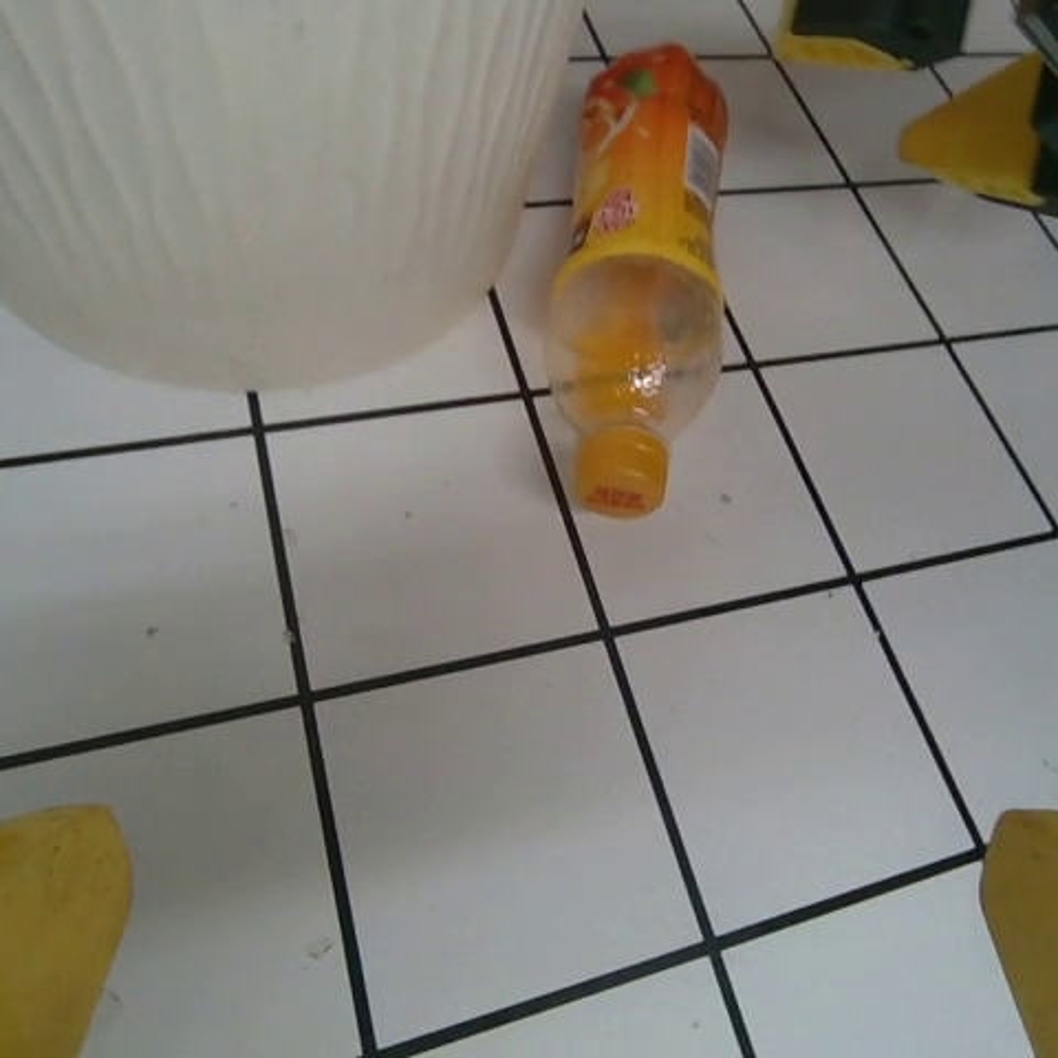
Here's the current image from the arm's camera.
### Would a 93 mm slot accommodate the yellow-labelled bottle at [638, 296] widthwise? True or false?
True

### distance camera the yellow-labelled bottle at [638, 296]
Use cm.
Approximately 29.9 cm

